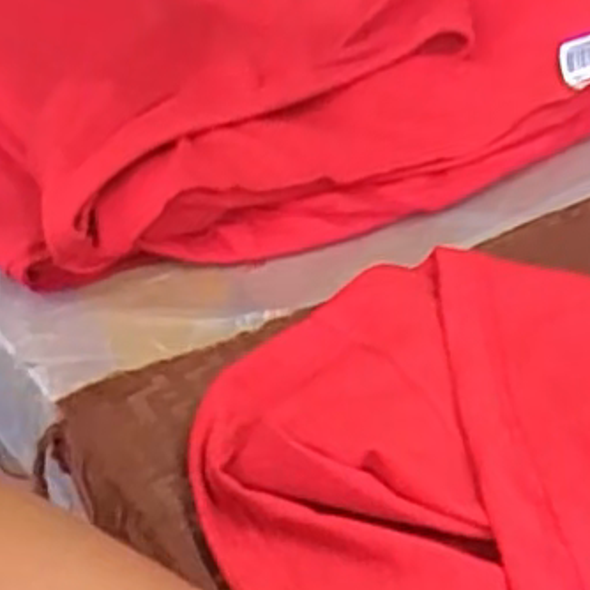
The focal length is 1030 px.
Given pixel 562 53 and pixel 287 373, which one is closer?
pixel 287 373

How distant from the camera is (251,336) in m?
0.444

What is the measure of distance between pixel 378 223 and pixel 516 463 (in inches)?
7.23

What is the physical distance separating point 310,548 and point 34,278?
0.660 ft

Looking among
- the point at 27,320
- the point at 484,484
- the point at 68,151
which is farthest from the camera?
the point at 68,151

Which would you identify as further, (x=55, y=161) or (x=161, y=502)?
(x=55, y=161)

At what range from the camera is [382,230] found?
20.39 inches

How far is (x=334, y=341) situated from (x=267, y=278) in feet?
0.277

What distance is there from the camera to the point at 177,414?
40.9cm

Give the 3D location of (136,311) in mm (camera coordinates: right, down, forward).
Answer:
(-72, 8, 471)

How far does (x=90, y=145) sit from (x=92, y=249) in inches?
2.76

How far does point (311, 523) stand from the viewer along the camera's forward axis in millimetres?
359

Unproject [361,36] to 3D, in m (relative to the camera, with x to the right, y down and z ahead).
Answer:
(0.036, -0.141, 0.562)

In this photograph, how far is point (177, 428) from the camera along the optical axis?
0.403 metres

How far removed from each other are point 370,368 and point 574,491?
0.312 ft

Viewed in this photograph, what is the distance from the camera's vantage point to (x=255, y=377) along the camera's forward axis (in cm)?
41.2

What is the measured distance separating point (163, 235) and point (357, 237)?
98 millimetres

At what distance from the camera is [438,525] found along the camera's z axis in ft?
1.161

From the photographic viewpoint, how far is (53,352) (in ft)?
1.453

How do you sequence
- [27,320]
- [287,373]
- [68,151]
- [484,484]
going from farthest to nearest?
[68,151]
[27,320]
[287,373]
[484,484]

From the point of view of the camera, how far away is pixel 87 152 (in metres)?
0.515

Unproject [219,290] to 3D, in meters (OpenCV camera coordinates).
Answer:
(-0.036, -0.002, 0.496)
